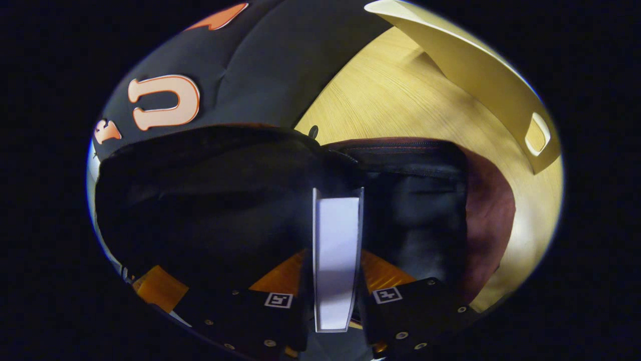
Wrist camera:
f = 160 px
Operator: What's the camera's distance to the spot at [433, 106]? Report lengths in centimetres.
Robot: Its depth is about 16.9 centimetres.
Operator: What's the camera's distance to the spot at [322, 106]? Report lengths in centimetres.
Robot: Its depth is about 43.0 centimetres.
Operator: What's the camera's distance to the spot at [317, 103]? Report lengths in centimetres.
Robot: Its depth is about 45.2 centimetres.
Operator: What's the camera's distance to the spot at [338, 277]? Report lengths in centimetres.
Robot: Its depth is about 10.2 centimetres.
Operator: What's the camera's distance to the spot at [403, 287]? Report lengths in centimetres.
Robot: Its depth is about 6.5 centimetres.
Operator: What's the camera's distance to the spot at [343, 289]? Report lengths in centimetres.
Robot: Its depth is about 9.9 centimetres.
